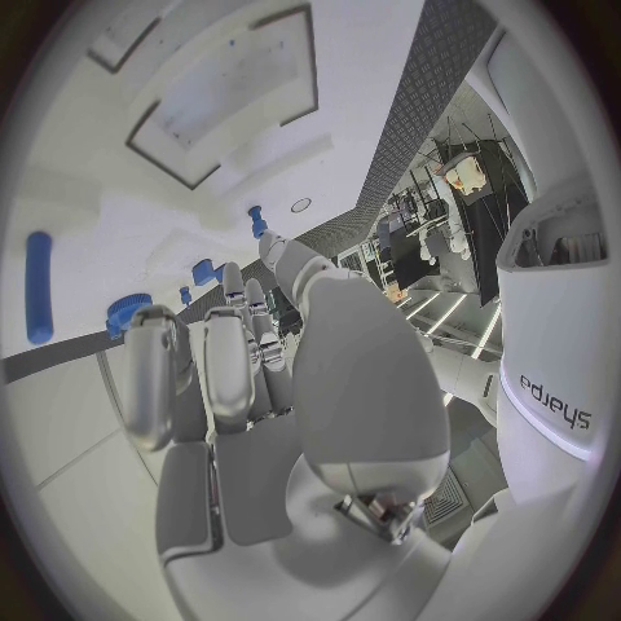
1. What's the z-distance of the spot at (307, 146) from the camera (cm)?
Approximately 9.8 cm
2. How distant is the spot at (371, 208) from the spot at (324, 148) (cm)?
Approximately 23.3 cm
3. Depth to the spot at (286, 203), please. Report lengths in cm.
Approximately 15.3 cm
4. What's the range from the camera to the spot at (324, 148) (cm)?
Approximately 10.6 cm
